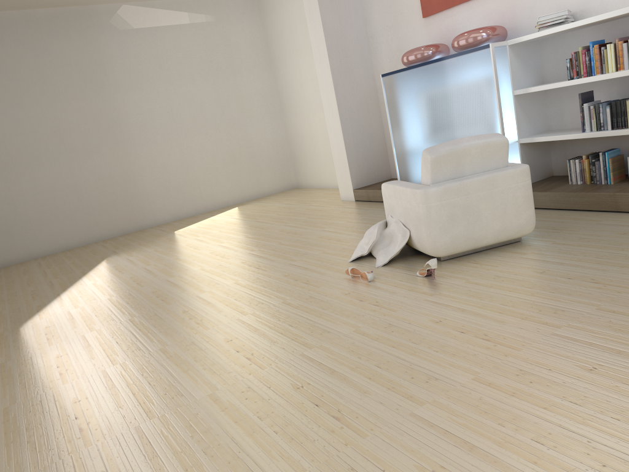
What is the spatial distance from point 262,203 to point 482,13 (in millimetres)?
4800

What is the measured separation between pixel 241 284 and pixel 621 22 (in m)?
3.94

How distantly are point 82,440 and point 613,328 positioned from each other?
8.26ft

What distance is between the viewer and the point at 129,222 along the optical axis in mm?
9003

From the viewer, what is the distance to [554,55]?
525 centimetres

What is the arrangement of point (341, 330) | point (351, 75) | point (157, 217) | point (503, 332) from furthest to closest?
1. point (157, 217)
2. point (351, 75)
3. point (341, 330)
4. point (503, 332)

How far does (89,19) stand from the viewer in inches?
333

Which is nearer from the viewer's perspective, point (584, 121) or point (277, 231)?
point (584, 121)

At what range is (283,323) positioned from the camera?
3.47 meters

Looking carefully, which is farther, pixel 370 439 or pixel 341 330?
pixel 341 330

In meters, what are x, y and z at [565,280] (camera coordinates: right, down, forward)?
(1.49, 0.26, 3.23)

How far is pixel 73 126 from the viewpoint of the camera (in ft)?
27.7

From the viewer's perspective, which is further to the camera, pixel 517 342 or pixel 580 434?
pixel 517 342

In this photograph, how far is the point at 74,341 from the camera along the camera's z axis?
3.97 meters

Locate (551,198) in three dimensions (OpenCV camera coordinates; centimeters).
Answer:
(213, -34, 489)

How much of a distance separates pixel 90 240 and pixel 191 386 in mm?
6608

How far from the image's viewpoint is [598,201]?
4519 millimetres

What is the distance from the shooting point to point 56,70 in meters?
8.27

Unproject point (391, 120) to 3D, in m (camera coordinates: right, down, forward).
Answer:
(0.92, -1.38, 6.51)

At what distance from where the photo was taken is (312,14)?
285 inches

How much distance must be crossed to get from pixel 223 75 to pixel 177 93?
91 centimetres

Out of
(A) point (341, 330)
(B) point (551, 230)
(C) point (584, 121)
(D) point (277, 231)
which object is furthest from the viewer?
(D) point (277, 231)

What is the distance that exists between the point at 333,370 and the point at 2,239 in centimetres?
720
